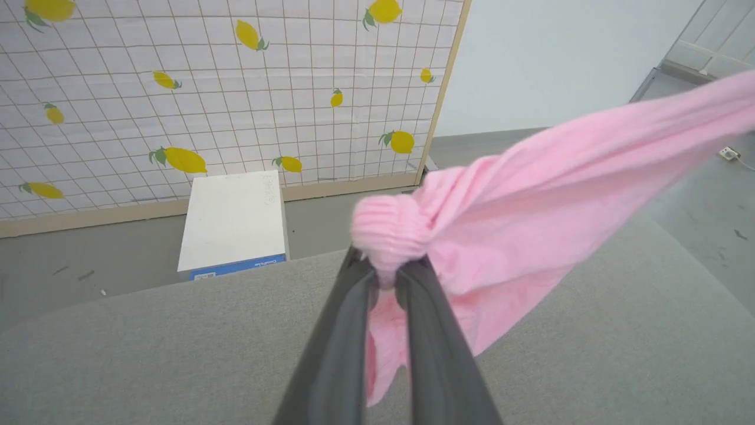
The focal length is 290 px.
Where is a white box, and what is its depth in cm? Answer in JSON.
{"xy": [233, 221], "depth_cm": 69.7}
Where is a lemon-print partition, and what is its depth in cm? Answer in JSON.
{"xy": [235, 89], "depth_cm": 63.6}
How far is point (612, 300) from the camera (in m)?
0.41
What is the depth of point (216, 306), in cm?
35.3
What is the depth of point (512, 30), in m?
0.91
